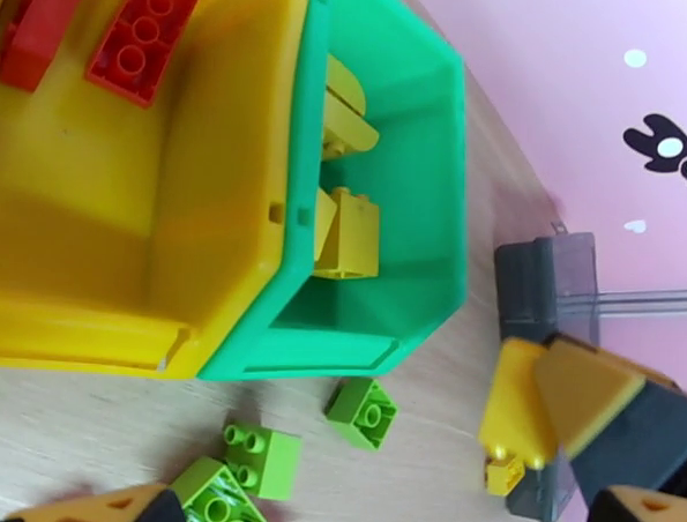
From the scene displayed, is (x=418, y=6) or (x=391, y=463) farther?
(x=418, y=6)

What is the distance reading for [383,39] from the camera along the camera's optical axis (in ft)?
0.76

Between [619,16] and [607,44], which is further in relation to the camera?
[607,44]

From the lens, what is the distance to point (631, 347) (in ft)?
2.47

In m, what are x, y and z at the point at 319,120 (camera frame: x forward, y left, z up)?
(0.165, 0.009, 0.049)

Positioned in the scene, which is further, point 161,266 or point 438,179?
point 438,179

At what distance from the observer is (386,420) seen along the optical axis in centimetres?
27.6

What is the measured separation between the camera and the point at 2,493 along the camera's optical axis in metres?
0.13

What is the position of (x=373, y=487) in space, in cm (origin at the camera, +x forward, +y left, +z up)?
(29.4, -1.8, -14.8)

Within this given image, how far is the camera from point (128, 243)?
18.7cm

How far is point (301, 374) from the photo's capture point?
21.3 centimetres

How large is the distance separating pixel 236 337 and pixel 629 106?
1.476ft

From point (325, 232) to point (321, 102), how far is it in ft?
0.25

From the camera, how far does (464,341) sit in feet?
1.29

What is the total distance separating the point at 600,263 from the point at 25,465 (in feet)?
2.59

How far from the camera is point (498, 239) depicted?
17.99 inches

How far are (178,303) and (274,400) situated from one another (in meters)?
0.10
